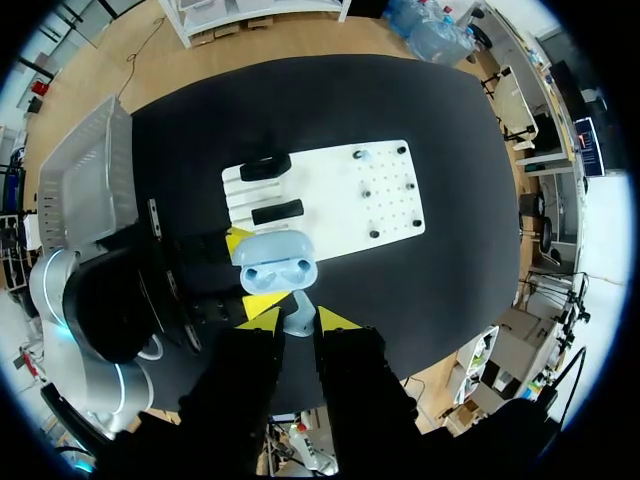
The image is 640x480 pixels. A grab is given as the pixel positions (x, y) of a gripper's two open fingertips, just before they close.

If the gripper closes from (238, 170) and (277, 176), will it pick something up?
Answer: No

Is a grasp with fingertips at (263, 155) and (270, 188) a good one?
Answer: Yes

